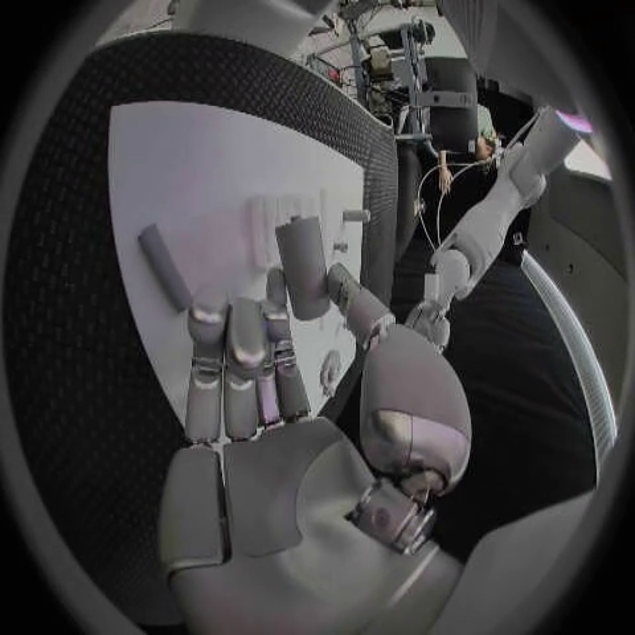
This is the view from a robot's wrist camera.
### distance camera the spot at pixel column 213, row 282
Answer in a sentence.
The z-distance from the camera to the spot at pixel column 213, row 282 is 13.2 cm.

### How far does the spot at pixel column 352, row 122 sit from the spot at pixel column 199, row 258? Answer in a sentence.
The straight-line distance between the spot at pixel column 199, row 258 and the spot at pixel column 352, row 122 is 32.8 cm.

### depth check: the spot at pixel column 199, row 258 vs the spot at pixel column 352, row 122, which is farther
Answer in a sentence.
When the spot at pixel column 199, row 258 and the spot at pixel column 352, row 122 are compared by camera distance, the farther is the spot at pixel column 352, row 122.

### What's the camera's distance to the spot at pixel column 184, row 318? Answer in a sentence.
The image puts the spot at pixel column 184, row 318 at a depth of 11.8 cm.

### What is the Euclidean distance between the spot at pixel column 376, row 246 and the spot at pixel column 364, row 230? Answer in a sentence.
The distance of the spot at pixel column 376, row 246 from the spot at pixel column 364, row 230 is about 11.0 cm.

### What's the range from the camera to the spot at pixel column 408, row 296? Answer in a sentence.
The scene depth at the spot at pixel column 408, row 296 is 155.6 cm.

